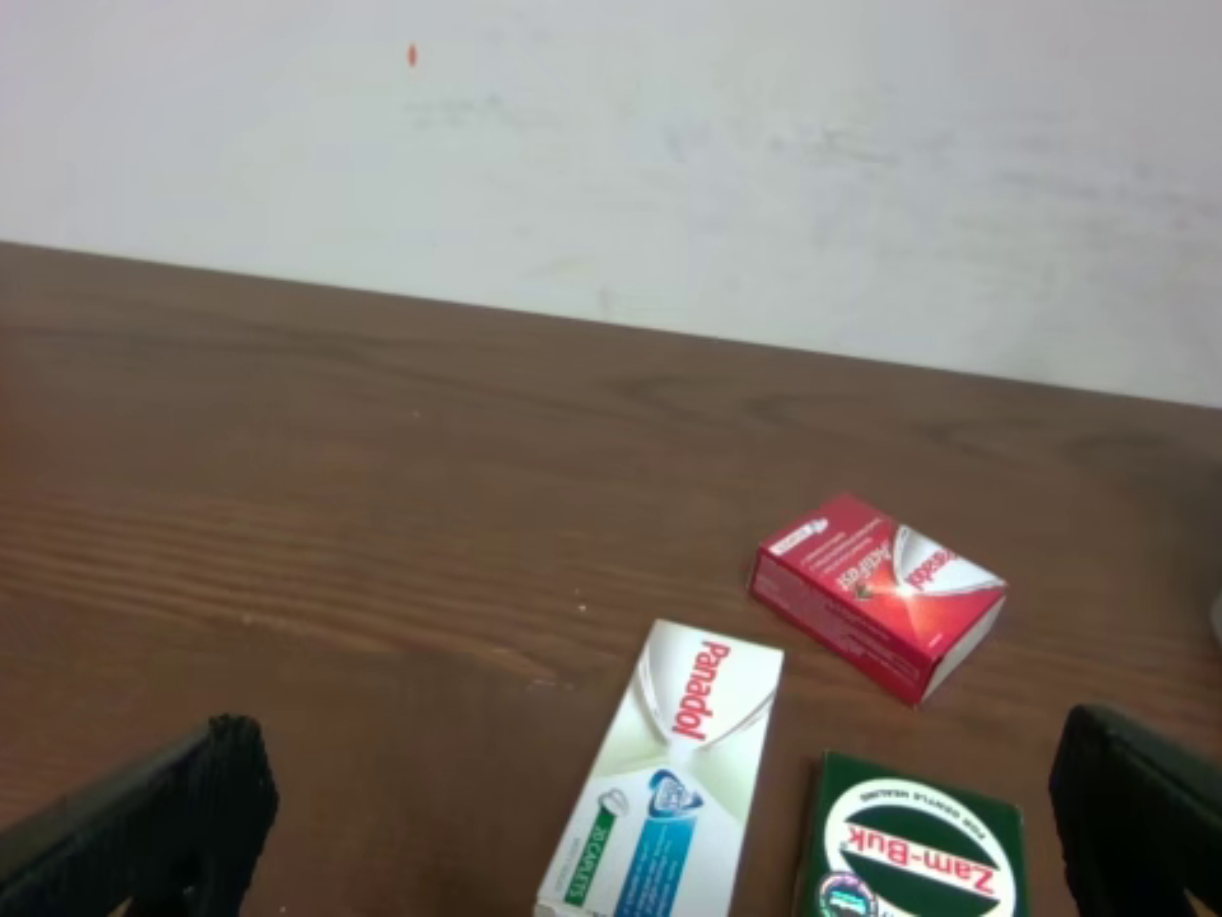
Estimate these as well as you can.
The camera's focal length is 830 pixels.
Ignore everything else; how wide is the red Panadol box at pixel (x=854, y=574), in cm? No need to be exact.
Best guess: 9 cm.
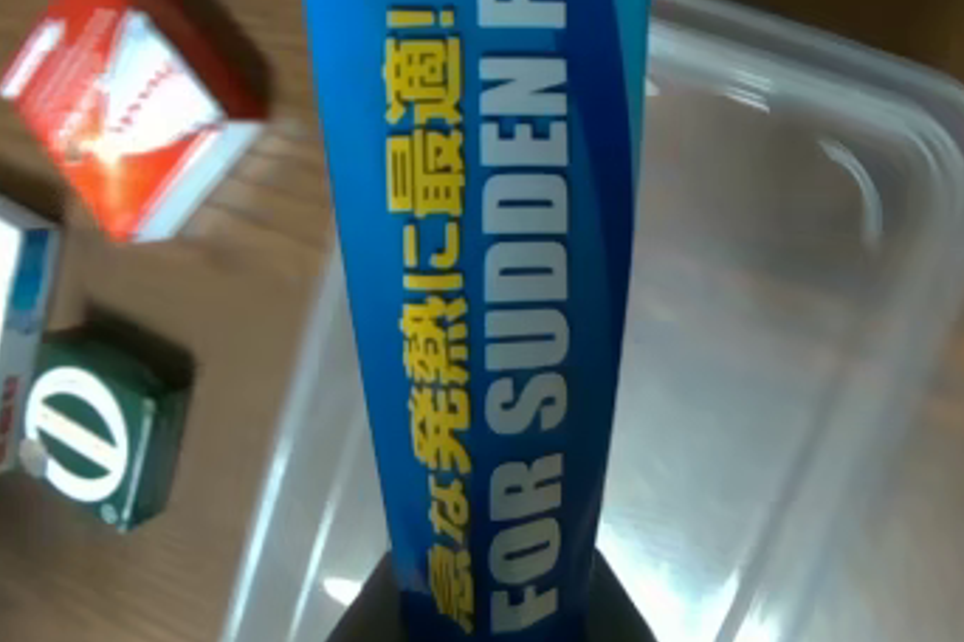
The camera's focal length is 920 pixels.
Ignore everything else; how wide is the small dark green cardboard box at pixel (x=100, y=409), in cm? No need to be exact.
Best guess: 7 cm.
